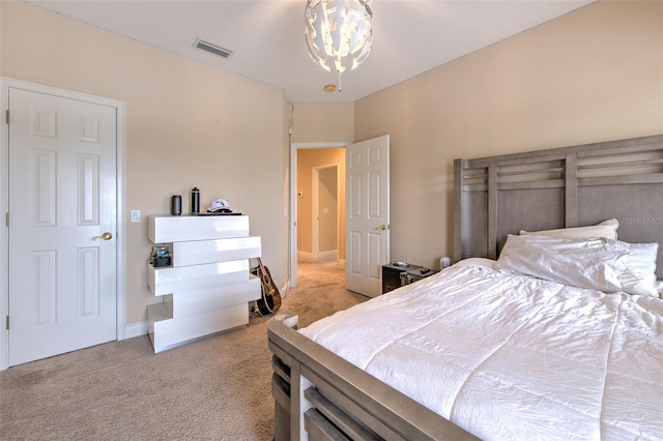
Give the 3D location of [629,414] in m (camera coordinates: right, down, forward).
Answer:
(0.68, 0.44, 0.65)

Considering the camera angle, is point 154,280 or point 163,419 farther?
point 154,280

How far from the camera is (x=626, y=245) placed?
1.72 m

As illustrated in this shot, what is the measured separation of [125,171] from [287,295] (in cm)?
231

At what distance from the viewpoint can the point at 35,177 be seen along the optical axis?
2178 millimetres

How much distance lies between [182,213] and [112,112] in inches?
41.0

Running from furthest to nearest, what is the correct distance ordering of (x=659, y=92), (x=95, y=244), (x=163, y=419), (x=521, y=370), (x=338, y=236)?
(x=338, y=236) → (x=95, y=244) → (x=659, y=92) → (x=163, y=419) → (x=521, y=370)

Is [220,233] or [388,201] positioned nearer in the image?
[220,233]

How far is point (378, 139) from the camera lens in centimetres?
350

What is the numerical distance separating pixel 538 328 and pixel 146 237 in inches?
118

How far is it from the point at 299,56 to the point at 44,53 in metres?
2.04

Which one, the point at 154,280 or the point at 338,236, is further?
the point at 338,236

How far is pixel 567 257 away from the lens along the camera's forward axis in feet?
5.89

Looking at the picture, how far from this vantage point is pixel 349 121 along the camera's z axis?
4.03 meters

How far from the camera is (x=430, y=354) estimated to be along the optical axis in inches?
36.8

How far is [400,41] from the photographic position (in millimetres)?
2596

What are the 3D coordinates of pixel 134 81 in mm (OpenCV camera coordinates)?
(-1794, -1266, 2594)

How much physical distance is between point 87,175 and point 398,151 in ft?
10.2

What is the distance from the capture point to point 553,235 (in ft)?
6.84

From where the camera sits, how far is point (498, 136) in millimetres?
2637

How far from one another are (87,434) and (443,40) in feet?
12.3

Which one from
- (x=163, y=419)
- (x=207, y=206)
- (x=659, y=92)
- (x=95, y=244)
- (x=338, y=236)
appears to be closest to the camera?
(x=163, y=419)

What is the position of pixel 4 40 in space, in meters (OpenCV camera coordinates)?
(-2.35, -1.29, 2.05)
